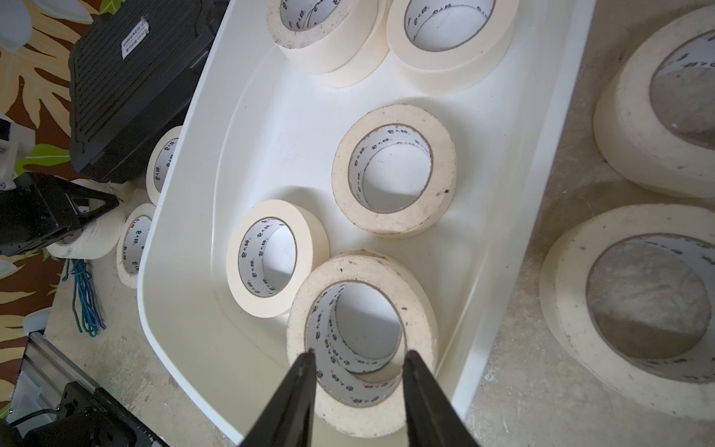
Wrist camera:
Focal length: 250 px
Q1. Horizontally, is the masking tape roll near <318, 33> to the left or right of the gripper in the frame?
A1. left

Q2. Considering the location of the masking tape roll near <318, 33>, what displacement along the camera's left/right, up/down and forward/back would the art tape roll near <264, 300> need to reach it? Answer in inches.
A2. 2.3 to the right, 9.7 up, 0.7 back

